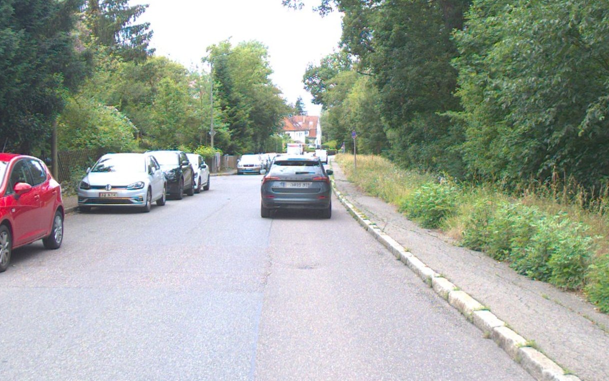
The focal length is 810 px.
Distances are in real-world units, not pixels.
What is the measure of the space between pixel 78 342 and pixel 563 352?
3.72 m

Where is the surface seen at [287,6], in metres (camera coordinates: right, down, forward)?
(-0.76, -8.03, 36.79)

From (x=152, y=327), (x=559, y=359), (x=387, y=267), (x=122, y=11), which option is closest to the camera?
(x=559, y=359)

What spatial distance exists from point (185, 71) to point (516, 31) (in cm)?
4548

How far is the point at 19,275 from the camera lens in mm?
9854

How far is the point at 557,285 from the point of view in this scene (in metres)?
9.19

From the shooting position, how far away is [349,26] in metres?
52.4

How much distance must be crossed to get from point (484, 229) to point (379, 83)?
29.2 metres

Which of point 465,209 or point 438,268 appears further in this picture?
point 465,209

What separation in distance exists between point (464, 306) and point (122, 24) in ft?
143

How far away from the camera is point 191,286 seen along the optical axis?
30.3ft

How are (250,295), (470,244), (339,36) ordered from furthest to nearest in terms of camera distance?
1. (339,36)
2. (470,244)
3. (250,295)

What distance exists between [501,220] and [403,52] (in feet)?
78.5

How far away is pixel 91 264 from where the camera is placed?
1082cm

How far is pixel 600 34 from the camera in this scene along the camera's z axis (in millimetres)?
13766

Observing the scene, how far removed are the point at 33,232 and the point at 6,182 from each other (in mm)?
934

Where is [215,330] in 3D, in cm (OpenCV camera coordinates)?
(-78, 116, 711)

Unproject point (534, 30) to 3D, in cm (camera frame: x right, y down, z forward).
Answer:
(482, -319, 1692)

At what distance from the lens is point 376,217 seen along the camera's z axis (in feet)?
60.8

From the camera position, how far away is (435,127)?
3405cm

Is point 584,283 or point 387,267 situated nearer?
point 584,283

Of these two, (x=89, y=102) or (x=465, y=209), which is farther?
(x=89, y=102)

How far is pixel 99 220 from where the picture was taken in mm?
17713
